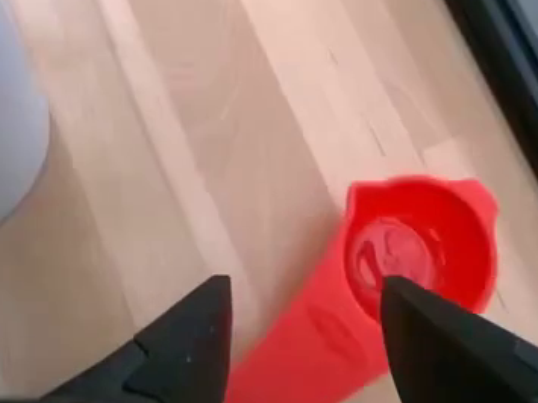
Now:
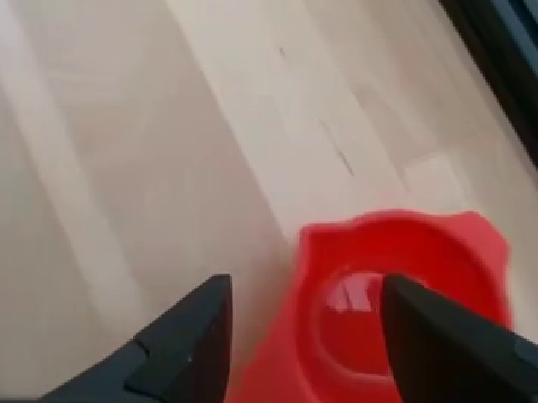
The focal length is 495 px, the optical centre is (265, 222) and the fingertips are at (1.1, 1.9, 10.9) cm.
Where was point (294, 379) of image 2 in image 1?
[345, 292]
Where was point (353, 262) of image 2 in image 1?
[387, 212]
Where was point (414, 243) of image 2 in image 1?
[430, 200]
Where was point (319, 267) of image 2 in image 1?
[361, 213]
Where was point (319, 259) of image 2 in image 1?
[361, 208]
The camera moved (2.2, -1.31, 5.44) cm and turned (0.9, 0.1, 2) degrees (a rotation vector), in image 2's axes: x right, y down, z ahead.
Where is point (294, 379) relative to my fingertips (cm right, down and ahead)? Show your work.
Match in image 1: (345, 292)
Lens distortion: small
Corrected for the turn = (345, 292) rotated by (-0.9, -0.1, -2) degrees = (347, 297)
Parallax in y = 297 - 379 = -82 px
Pixels from centre = 297 - 222 = 75 px
Depth = (focal length * move down - pixels from centre * move ahead) / parallax = (495 * (-1.31) - 75 * 5.44) / (-82) = (-648.45 - 408) / (-82) = -1056.45 / (-82) = 12.9 cm
Right of the camera = (x - centre x) * depth / focal length = (294 - 265) * 12.9 / 495 = 0.8 cm
Down from the camera = (y - centre y) * depth / focal length = (379 - 222) * 12.9 / 495 = 4.1 cm
From the fingertips = (right, down, depth) - fingertips = (0.8, 4.1, 12.9) - (1.1, 1.9, 10.9) = (-0.3, 2.2, 2.0) cm
Between the fingers? no
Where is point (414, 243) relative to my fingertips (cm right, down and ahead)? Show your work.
Match in image 1: (430, 200)
Lens distortion: small
Corrected for the turn = (430, 200) rotated by (-0.9, -0.1, -2) degrees = (428, 202)
Parallax in y = 202 - 243 = -41 px
Pixels from centre = 202 - 222 = -20 px
Depth = (focal length * move down - pixels from centre * move ahead) / parallax = (495 * (-1.31) - (-20) * 5.44) / (-41) = (-648.45 - (-108.8)) / (-41) = -539.65 / (-41) = 13.2 cm
Right of the camera = (x - centre x) * depth / focal length = (414 - 265) * 13.2 / 495 = 4.0 cm
Down from the camera = (y - centre y) * depth / focal length = (243 - 222) * 13.2 / 495 = 0.6 cm
From the fingertips = (right, down, depth) - fingertips = (4.0, 0.6, 13.2) - (1.1, 1.9, 10.9) = (2.9, -1.3, 2.3) cm
Between the fingers? no
